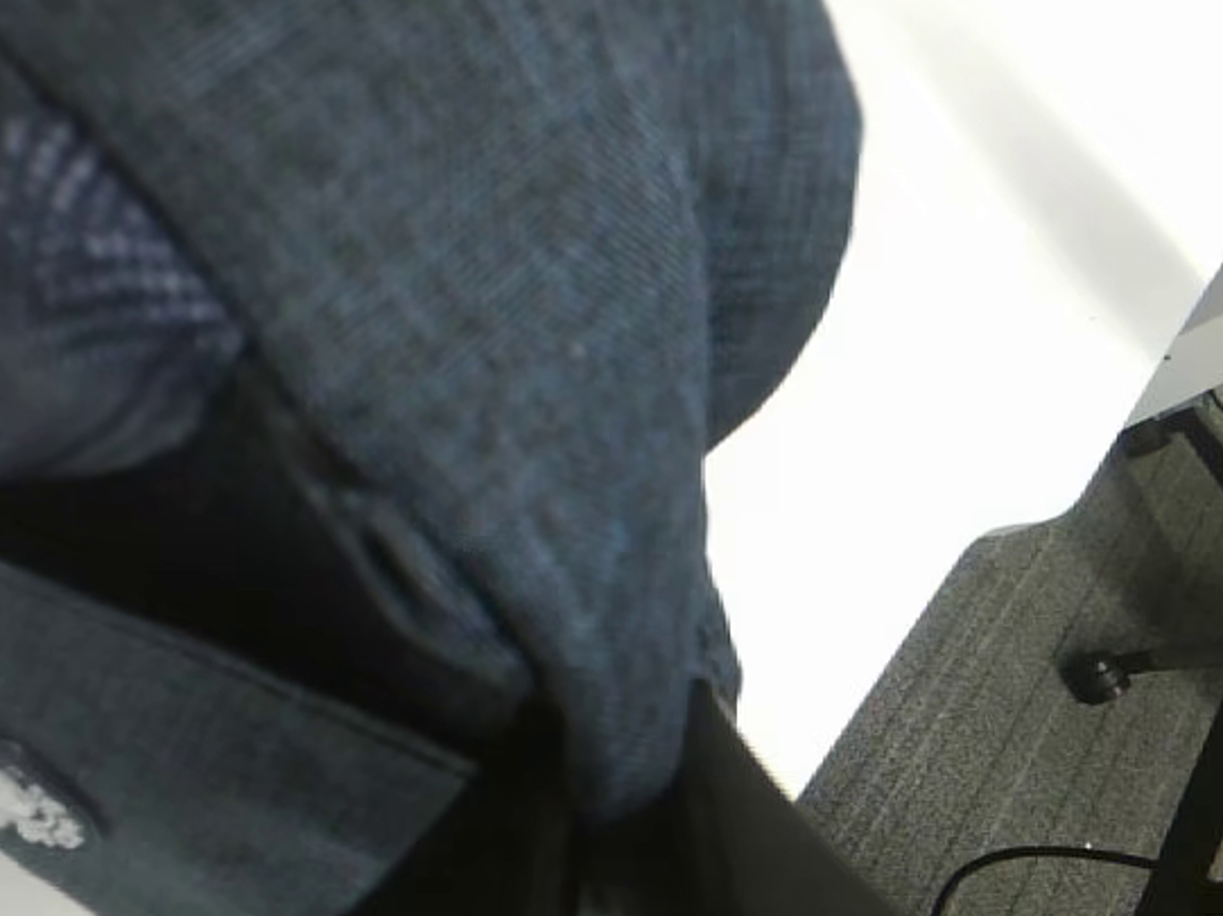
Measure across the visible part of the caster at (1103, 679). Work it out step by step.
Physical size ≈ 8.2 cm
Edge pixels: (1063, 679), (1129, 679)
Size in pixels = 1129 - 1063 = 66 px
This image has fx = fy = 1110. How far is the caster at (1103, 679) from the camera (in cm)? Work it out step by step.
Distance from the camera = focal length · physical size / size in pixels = 1110 · 8.2 / 66 = 137.9 cm
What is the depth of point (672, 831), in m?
0.088
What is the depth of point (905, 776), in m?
1.250
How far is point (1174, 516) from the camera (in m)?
1.619
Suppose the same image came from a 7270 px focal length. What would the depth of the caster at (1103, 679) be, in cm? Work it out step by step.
Distance from the camera = focal length · physical size / size in pixels = 7270 · 8.2 / 66 = 903.2 cm
